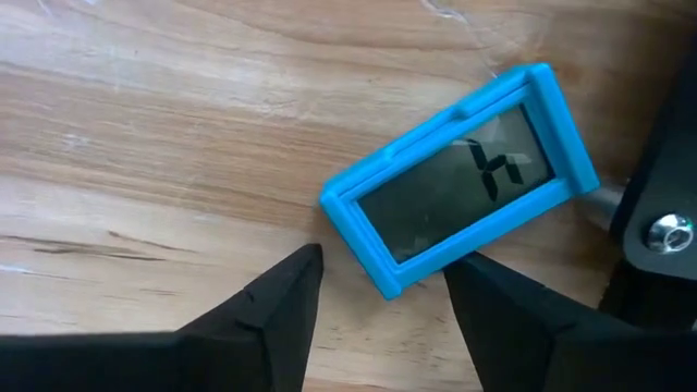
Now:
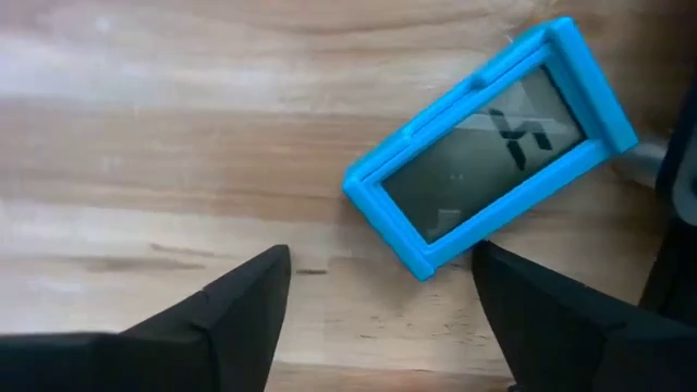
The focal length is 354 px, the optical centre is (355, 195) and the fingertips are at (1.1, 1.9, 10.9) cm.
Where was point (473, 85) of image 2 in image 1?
[455, 115]
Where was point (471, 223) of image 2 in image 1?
[441, 247]
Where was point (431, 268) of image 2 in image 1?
[399, 288]
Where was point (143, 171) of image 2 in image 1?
[112, 155]
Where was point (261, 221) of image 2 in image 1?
[230, 221]
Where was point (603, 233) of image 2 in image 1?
[558, 269]
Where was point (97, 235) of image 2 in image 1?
[50, 216]
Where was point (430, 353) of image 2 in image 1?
[385, 369]
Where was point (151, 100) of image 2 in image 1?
[133, 84]
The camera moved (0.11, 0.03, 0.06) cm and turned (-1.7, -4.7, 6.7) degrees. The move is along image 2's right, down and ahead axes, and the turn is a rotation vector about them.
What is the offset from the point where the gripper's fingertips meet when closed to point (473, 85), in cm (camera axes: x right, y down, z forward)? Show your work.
Same point in image 1: (455, 115)
Lens distortion: small
Without the rotation = (455, 115) rotated by (1.7, 4.7, -6.7) degrees = (477, 88)
Disparity in x = 477 − 473 = 4 px, too small to triangulate
Depth by eye ≈ 8.3 cm
Right of the camera = (x − centre x) × depth ÷ focal length = (473 − 355) × 8.3 ÷ 354 = 2.8 cm
Down from the camera = (y − centre y) × depth ÷ focal length = (85 − 195) × 8.3 ÷ 354 = -2.6 cm
From the fingertips = (right, down, depth) − fingertips = (2.8, -2.6, 8.3) − (1.1, 1.9, 10.9) = (1.7, -4.5, -2.6) cm
Would the fingertips close on that exact spot? no
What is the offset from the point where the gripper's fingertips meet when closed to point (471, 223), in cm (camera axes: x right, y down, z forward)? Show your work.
Same point in image 1: (441, 247)
Lens distortion: small
Without the rotation = (441, 247) rotated by (1.7, 4.7, -6.7) degrees = (477, 225)
Disparity in x = 477 − 471 = 6 px, too small to triangulate
Depth by eye ≈ 9.0 cm
Right of the camera = (x − centre x) × depth ÷ focal length = (471 − 355) × 9.0 ÷ 354 = 2.9 cm
Down from the camera = (y − centre y) × depth ÷ focal length = (223 − 195) × 9.0 ÷ 354 = 0.7 cm
From the fingertips = (right, down, depth) − fingertips = (2.9, 0.7, 9.0) − (1.1, 1.9, 10.9) = (1.8, -1.2, -1.9) cm
Would the fingertips close on that exact spot? maybe
